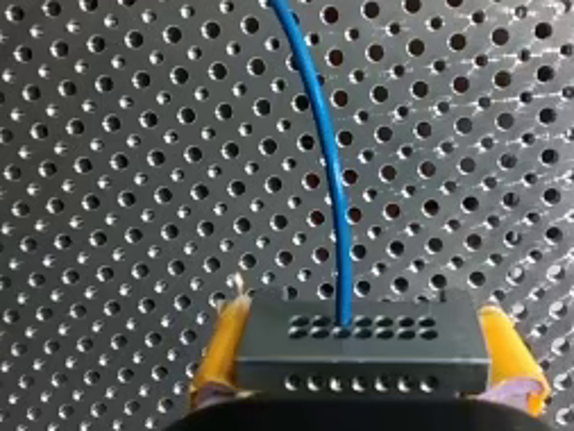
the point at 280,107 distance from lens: 35 cm
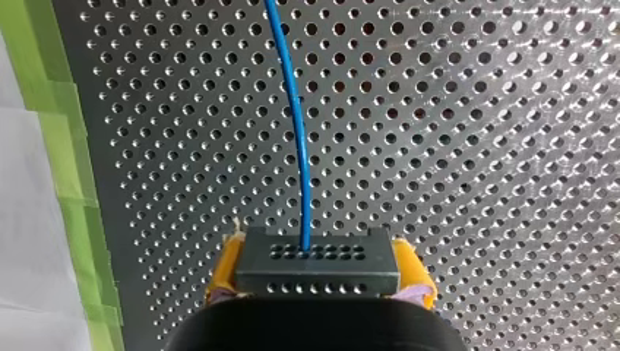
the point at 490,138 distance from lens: 33 cm
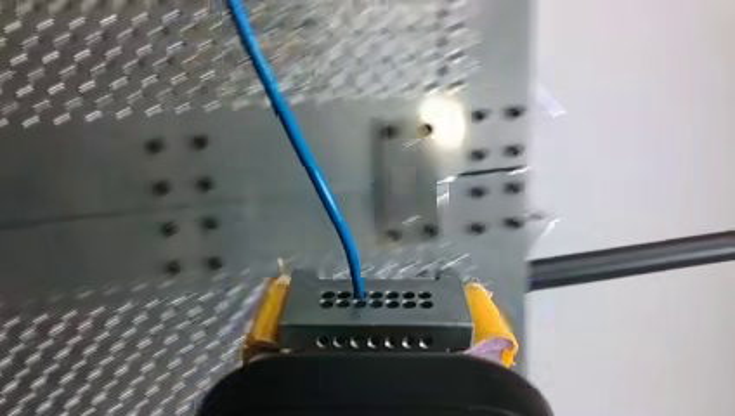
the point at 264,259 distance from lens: 41 cm
